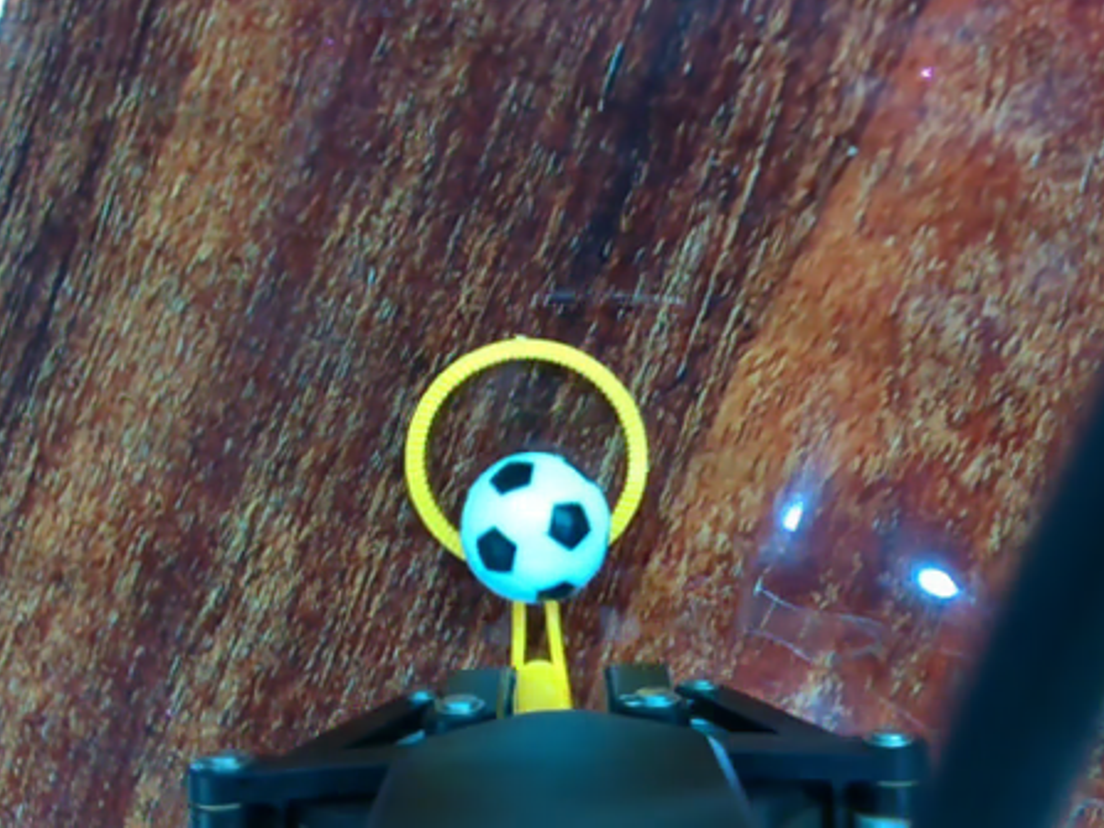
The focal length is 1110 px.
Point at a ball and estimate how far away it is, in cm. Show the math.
Pixel: (537, 510)
Endpoints: (535, 453), (535, 601)
Size in the image = 601 - 453 = 148 px
Actual size ≈ 3.3 cm
Distance = focal length × actual size / size in the image = 1110 × 3.3 / 148 = 24.8 cm
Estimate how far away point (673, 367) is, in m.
0.280
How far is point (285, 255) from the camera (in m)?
0.276
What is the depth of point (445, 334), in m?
0.278
